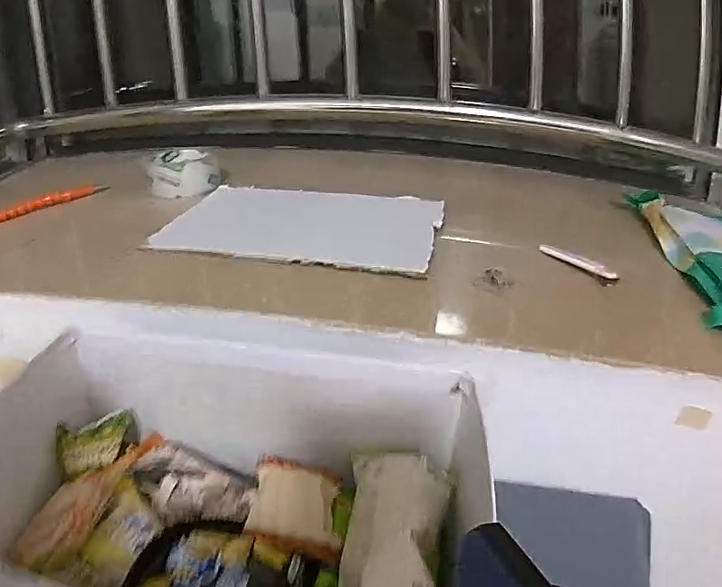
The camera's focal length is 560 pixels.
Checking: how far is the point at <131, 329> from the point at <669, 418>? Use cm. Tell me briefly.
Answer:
~42.4cm
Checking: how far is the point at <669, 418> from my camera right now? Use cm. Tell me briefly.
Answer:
Around 37.3cm.
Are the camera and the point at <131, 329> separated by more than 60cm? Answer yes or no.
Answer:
No.
